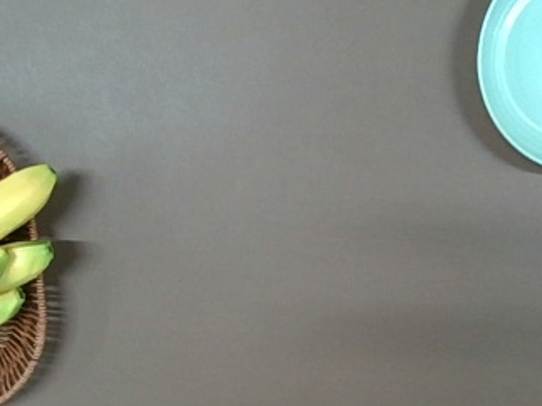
90 centimeters: is the spot at <15, 259> farther than that from the camera?
Answer: No
What distance separates the spot at <487, 150> from the camera (centimetres)?
Answer: 58.5 centimeters from the camera.
Say the depth of the spot at <474, 242>. (in centimetres)
Answer: Close to 59.2 centimeters.
depth from camera for the spot at <202, 215>
(in centimetres)
Answer: The camera is 59.6 centimeters from the spot at <202, 215>.
